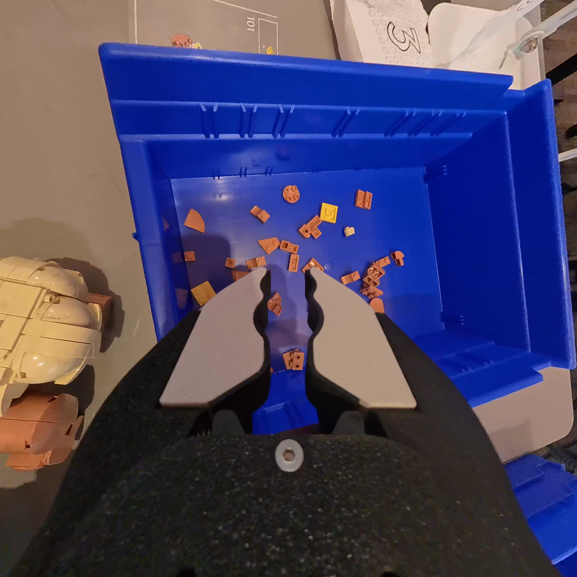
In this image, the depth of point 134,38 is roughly 19.4 cm.
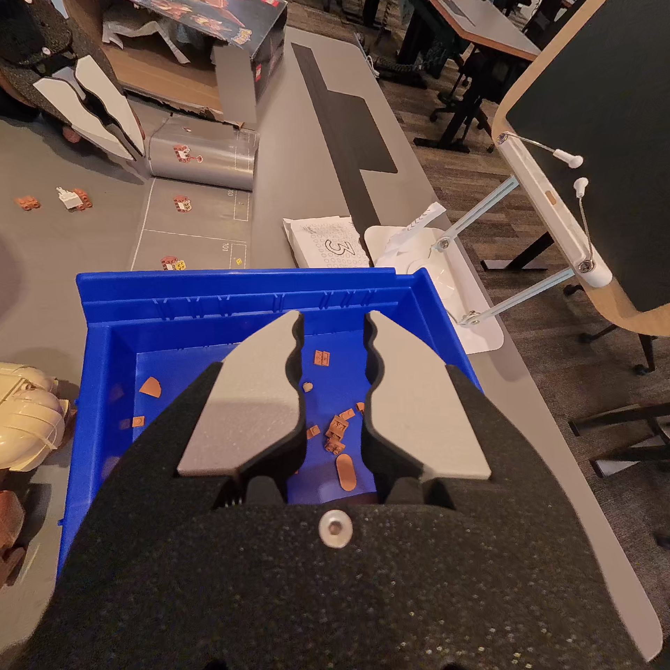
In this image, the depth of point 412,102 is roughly 263.8 cm.
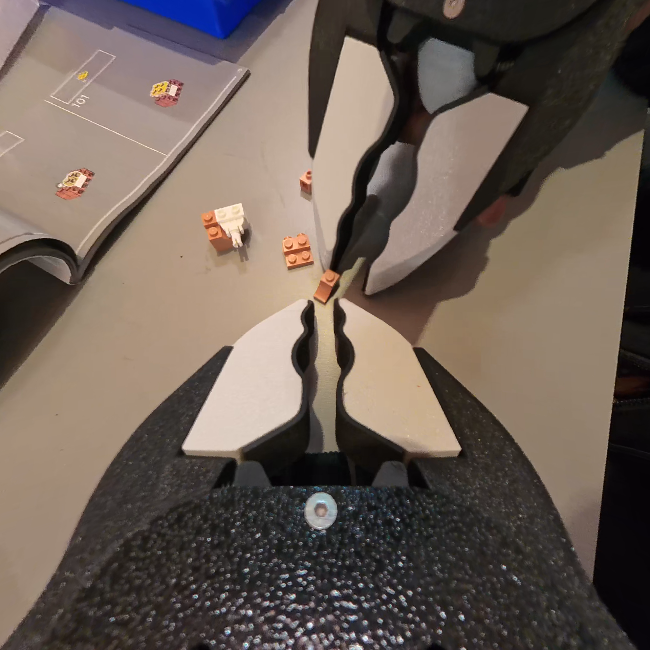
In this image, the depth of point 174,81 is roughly 20.4 cm.
